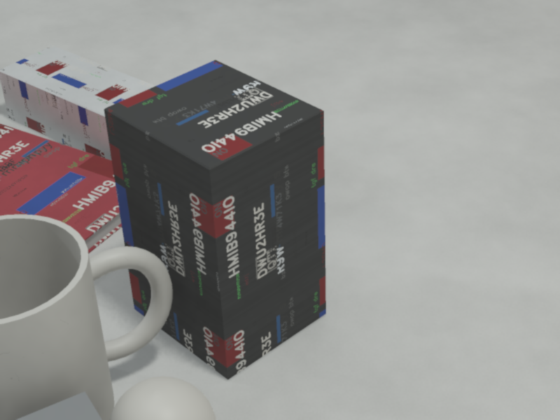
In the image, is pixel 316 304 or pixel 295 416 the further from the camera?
pixel 316 304

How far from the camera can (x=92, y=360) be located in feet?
1.451

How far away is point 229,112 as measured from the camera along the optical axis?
1.504 ft

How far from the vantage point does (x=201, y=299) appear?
1.558 feet

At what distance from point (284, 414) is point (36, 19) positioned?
498 mm

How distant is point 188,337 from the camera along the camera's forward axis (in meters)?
0.502

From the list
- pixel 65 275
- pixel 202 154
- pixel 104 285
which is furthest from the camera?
pixel 104 285

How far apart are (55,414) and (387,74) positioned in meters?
0.416

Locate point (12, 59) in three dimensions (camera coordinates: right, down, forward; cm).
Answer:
(-20.8, -11.7, 78.8)

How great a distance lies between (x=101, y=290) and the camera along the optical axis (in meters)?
0.550

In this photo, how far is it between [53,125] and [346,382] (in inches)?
11.69

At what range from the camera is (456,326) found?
0.517 m

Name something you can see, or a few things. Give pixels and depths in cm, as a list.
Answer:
- mug (68,324): 41.8 cm

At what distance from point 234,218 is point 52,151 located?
0.245m

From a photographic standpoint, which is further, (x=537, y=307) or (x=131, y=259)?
(x=537, y=307)

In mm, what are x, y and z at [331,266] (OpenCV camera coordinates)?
(28, 31, 561)

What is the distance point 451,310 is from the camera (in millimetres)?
527

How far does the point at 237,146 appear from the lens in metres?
0.434
